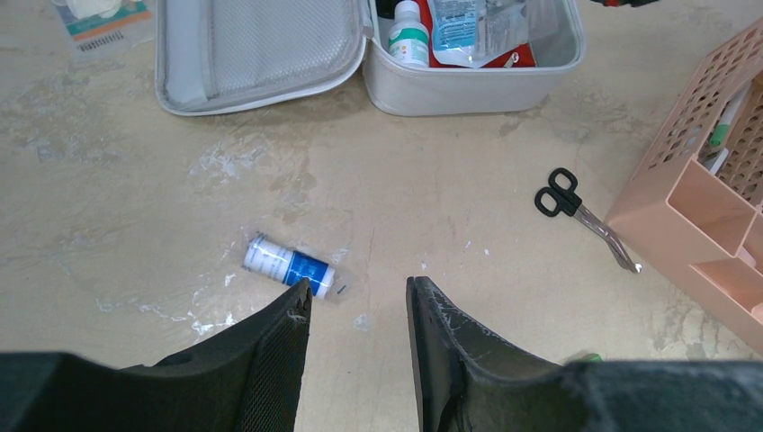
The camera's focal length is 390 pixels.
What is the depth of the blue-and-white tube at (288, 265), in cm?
34.7
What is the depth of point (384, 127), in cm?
43.3
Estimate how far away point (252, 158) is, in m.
0.400
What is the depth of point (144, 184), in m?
0.376
